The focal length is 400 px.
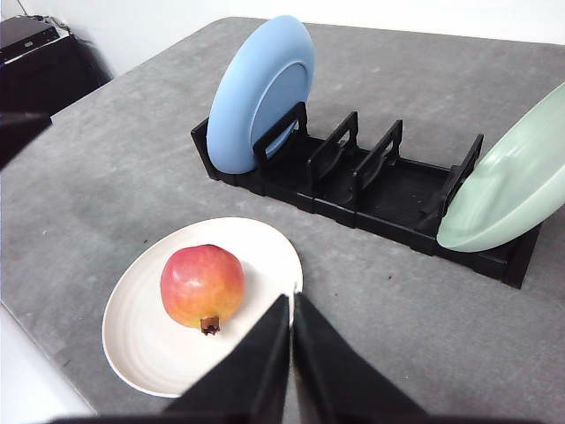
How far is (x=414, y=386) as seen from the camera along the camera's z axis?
12.60 inches

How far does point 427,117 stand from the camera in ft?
1.875

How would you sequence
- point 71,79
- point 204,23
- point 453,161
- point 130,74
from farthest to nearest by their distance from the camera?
point 71,79 → point 204,23 → point 130,74 → point 453,161

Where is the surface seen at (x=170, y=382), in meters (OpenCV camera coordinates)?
(-0.103, 0.148, 0.348)

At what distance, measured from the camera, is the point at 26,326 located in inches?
17.25

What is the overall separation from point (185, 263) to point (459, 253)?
25.6cm

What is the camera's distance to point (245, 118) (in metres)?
0.428

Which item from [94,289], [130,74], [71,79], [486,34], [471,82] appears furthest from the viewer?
[71,79]

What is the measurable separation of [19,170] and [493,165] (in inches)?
28.36

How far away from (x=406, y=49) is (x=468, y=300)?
0.523m

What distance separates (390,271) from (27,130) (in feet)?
1.057

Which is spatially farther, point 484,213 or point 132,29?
point 132,29

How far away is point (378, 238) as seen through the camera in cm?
43.3

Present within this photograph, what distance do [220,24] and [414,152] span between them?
0.715 meters

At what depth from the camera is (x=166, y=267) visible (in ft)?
1.230

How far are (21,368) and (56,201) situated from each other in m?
0.270

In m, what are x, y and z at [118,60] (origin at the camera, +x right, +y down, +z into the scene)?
(-0.671, -0.589, 1.572)

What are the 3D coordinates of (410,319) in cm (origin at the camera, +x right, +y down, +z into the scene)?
(10.9, 9.8, 36.1)

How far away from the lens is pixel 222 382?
2.95 inches

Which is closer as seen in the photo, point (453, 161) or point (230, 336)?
point (230, 336)

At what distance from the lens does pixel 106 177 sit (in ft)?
2.018

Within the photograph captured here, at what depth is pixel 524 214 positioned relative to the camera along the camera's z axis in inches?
10.63

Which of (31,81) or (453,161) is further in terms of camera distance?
(31,81)
